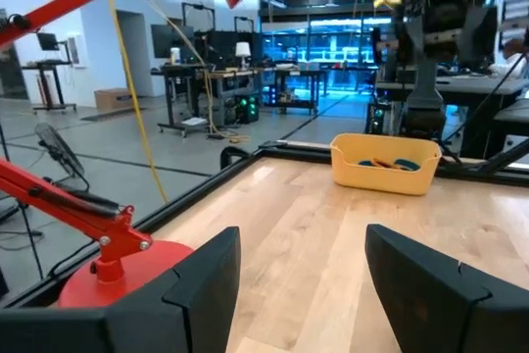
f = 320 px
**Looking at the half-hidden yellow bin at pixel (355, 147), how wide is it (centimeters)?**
18.6 centimeters

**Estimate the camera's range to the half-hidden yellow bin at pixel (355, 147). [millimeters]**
712 millimeters

